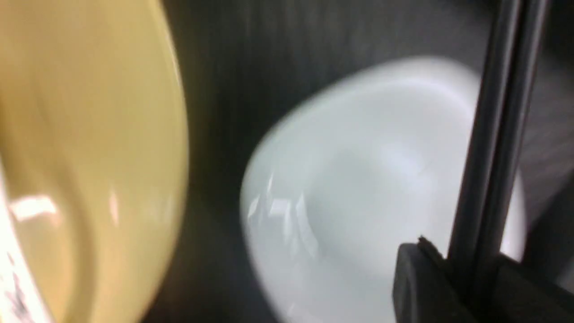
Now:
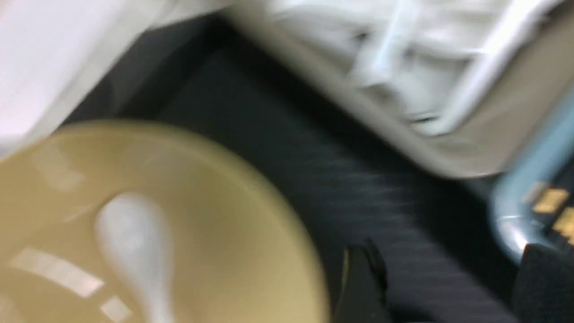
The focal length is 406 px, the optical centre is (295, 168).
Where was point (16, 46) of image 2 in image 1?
out of view
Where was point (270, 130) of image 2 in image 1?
out of view
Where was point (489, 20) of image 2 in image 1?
out of view
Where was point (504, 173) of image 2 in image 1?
out of view
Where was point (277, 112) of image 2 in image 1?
out of view
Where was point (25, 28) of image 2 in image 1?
out of view
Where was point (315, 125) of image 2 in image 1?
out of view
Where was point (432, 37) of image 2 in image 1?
out of view
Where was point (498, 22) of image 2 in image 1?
out of view
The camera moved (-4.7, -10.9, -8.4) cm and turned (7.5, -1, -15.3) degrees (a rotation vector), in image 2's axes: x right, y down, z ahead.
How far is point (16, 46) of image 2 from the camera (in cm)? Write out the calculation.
In image 1: out of view, so can't triangulate
Depth by eye ≈ 30.5 cm
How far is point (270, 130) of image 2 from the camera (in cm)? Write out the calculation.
In image 1: out of view, so can't triangulate
Depth by eye ≈ 30.3 cm
